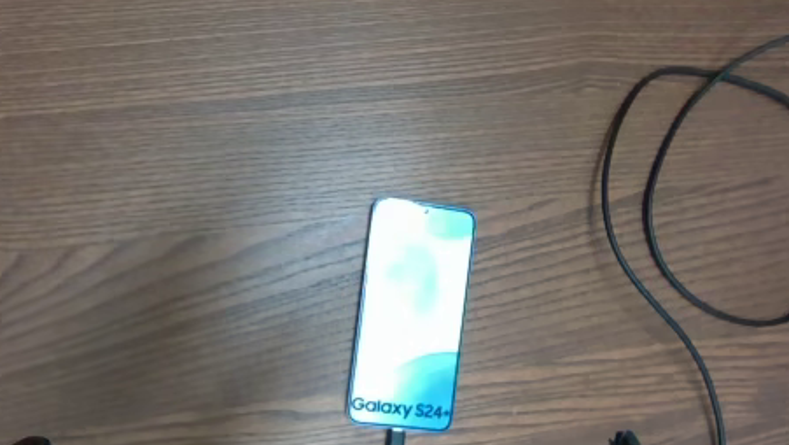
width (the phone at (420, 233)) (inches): 3
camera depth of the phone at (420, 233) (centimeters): 40
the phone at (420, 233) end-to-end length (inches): 6
